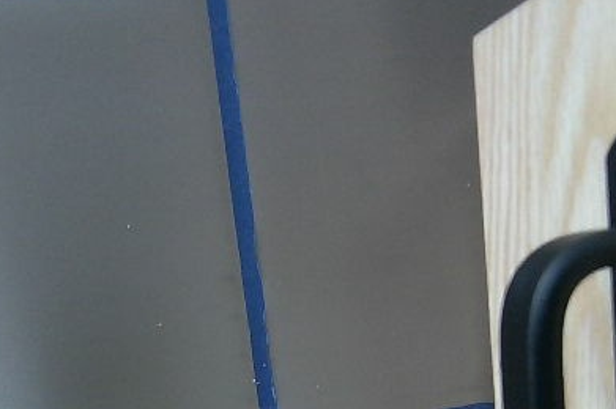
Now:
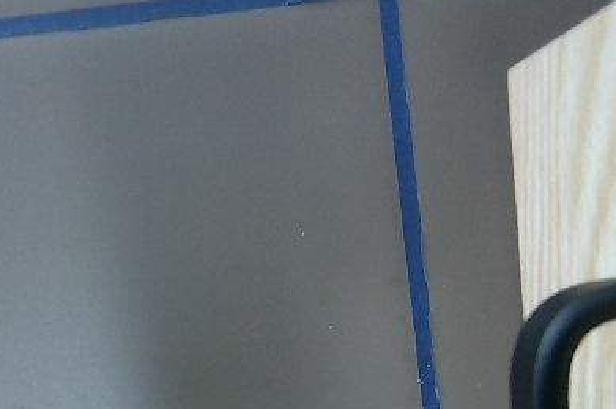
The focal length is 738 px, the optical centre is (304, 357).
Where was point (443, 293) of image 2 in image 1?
[278, 290]
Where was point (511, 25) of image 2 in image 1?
[343, 18]
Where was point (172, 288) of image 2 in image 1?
out of view
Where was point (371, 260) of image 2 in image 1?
[201, 255]
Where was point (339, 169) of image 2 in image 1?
[166, 159]
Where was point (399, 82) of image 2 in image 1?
[228, 71]
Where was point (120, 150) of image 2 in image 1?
out of view
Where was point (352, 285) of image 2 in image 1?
[181, 281]
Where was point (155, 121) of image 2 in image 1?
out of view
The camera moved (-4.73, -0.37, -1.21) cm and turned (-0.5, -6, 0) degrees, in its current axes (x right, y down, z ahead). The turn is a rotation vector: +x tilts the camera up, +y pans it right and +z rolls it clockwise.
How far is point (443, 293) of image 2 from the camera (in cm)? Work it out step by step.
Same point in image 1: (278, 290)
Lens distortion: small
Corrected for the turn = (278, 290) rotated by (0.5, 6, 0) degrees = (355, 283)
Shift in x = 355 - 443 = -88 px
Pixels from centre = 355 - 304 = 51 px
Depth = (focal length * move right - pixels from centre * move ahead) / shift = (738 * (-4.73) - 51 * (-1.21)) / (-88) = (-3490.74 - (-61.71)) / (-88) = -3429.03 / (-88) = 39.0 cm
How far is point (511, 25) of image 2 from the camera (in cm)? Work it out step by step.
Same point in image 1: (343, 18)
Lens distortion: small
Corrected for the turn = (343, 18) rotated by (0.5, 6, 0) degrees = (422, 6)
Shift in x = 422 - 511 = -89 px
Pixels from centre = 422 - 304 = 118 px
Depth = (focal length * move right - pixels from centre * move ahead) / shift = (738 * (-4.73) - 118 * (-1.21)) / (-89) = (-3490.74 - (-142.78)) / (-89) = -3347.96 / (-89) = 37.6 cm
